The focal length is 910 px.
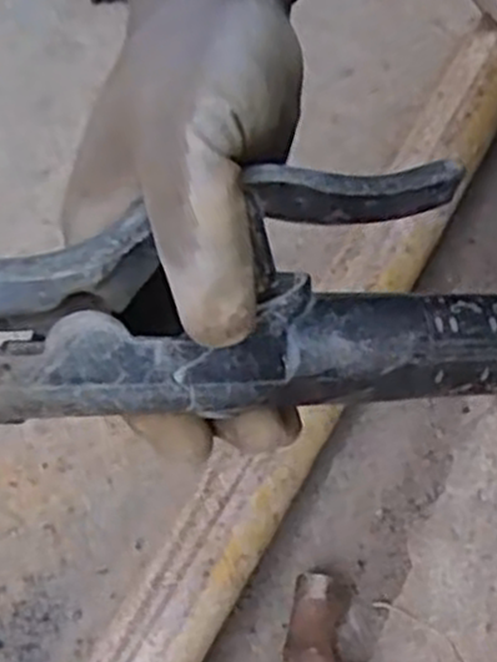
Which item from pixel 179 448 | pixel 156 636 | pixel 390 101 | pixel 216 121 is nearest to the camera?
pixel 216 121

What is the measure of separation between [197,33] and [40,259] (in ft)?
0.262

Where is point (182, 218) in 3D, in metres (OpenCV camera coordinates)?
(-0.018, -0.030, 0.249)

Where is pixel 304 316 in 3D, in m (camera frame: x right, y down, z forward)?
(0.017, -0.004, 0.279)

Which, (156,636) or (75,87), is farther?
(75,87)

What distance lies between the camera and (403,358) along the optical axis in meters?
0.289

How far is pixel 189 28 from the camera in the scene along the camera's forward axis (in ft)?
0.887

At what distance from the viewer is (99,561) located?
0.505 metres

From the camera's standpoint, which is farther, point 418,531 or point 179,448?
point 418,531

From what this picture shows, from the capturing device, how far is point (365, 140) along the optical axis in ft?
2.132

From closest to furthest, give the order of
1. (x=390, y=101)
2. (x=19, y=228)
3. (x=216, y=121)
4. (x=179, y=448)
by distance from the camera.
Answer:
(x=216, y=121) → (x=179, y=448) → (x=19, y=228) → (x=390, y=101)

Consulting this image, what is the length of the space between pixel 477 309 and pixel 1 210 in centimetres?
37.4

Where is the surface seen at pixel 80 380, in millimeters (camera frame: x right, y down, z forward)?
(-47, 14, 256)

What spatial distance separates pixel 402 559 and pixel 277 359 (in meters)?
0.275

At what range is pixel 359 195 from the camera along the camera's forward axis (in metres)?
0.294

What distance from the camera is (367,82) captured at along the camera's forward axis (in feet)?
2.191

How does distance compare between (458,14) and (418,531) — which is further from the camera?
(458,14)

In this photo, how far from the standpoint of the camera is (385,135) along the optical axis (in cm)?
65.6

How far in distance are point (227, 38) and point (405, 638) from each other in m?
0.339

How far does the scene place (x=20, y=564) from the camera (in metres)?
0.503

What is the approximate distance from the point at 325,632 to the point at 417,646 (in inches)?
2.08

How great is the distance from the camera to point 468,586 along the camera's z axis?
48.8 centimetres

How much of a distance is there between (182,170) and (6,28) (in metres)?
0.471
